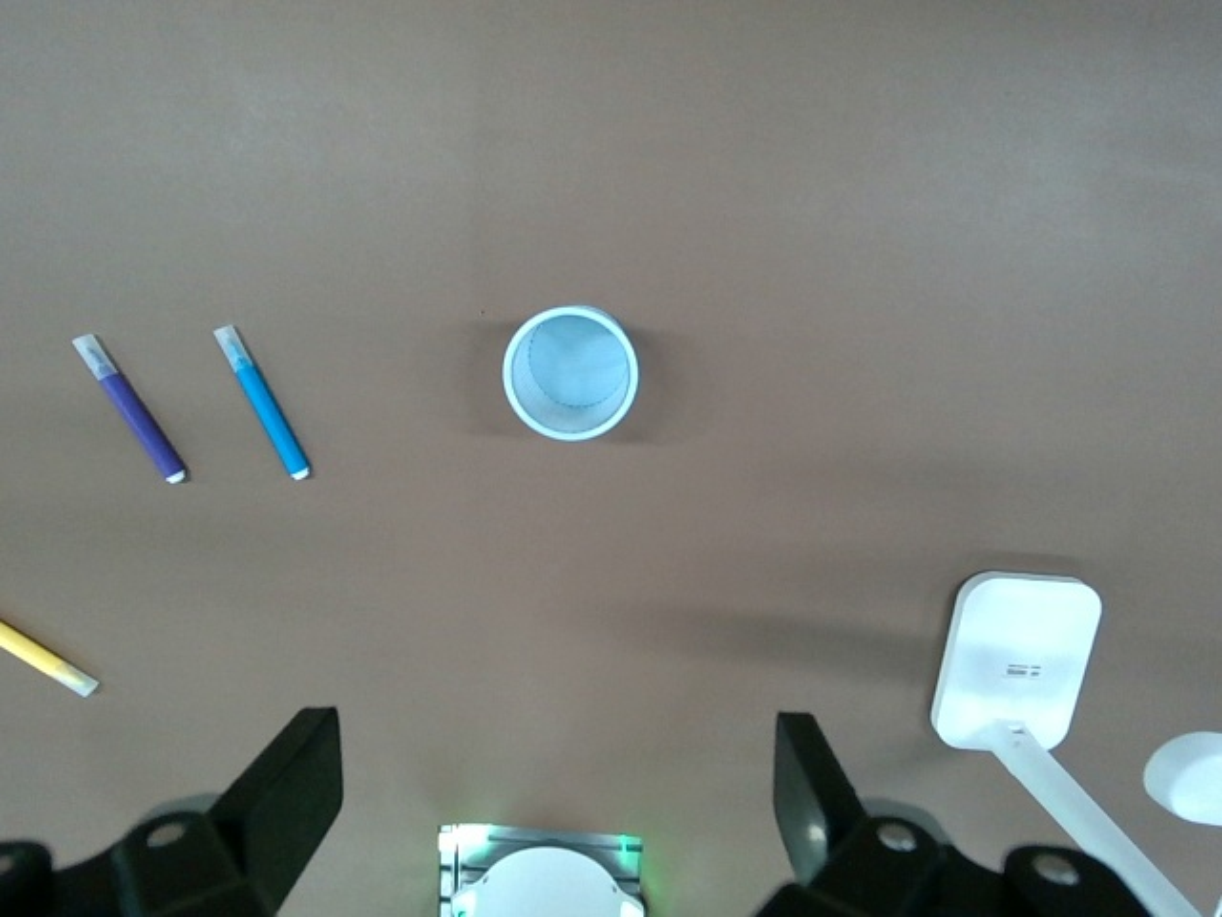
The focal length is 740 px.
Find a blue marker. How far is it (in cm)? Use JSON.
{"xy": [256, 390], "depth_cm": 59.2}
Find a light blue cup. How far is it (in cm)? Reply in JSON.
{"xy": [569, 371], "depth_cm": 58.2}
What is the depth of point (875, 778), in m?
0.690
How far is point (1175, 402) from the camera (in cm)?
59.2
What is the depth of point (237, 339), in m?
0.587
